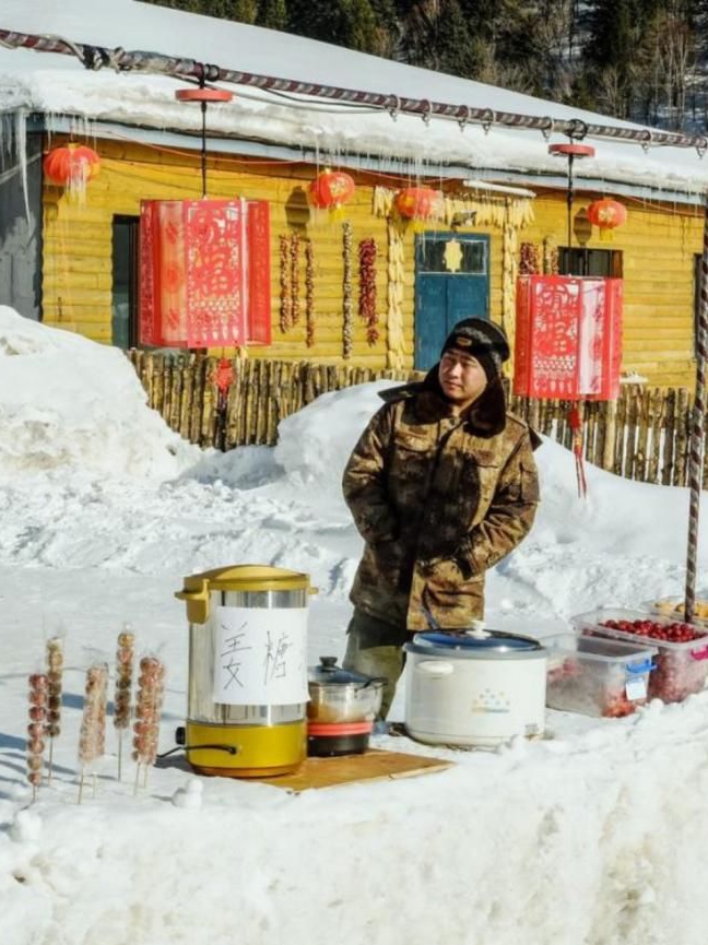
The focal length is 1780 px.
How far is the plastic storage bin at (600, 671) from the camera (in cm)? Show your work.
Endpoints: (547, 666), (654, 666)
Physical span ≈ 37.2 cm
Apparent span = 654 - 547 = 107 px
Depth = focal length * physical span / apparent span = 1780 * 37.2 / 107 = 618.8 cm
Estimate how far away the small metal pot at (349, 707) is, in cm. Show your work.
Endpoints: (333, 657), (333, 756)
Physical span ≈ 30.3 cm
Apparent span = 756 - 657 = 99 px
Depth = focal length * physical span / apparent span = 1780 * 30.3 / 99 = 544.8 cm
